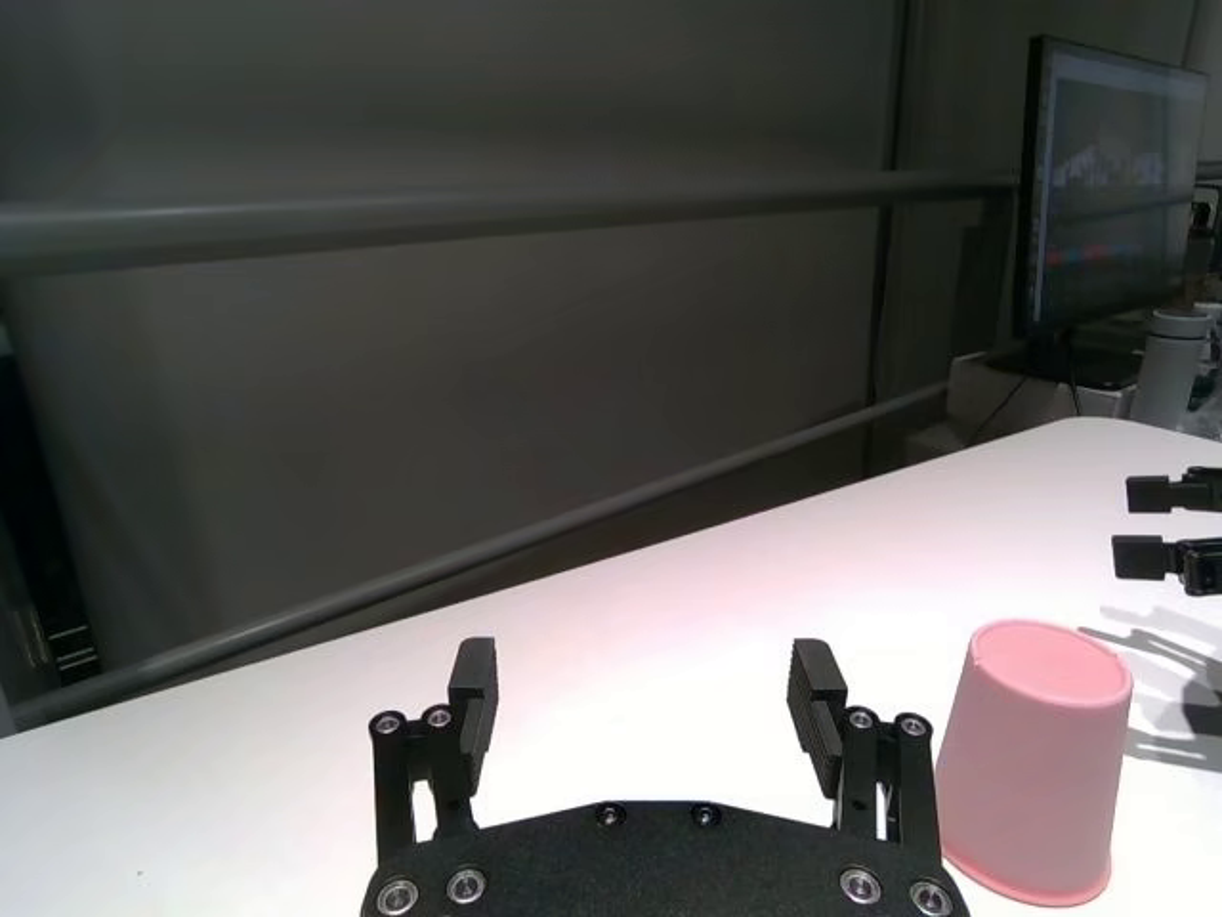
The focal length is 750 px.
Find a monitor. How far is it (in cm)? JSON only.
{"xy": [1114, 119], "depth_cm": 104.7}
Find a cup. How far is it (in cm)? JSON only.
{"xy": [1033, 744], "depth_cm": 25.1}
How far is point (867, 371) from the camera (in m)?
1.476
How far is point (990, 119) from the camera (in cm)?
152.6
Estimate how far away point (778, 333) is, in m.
1.287
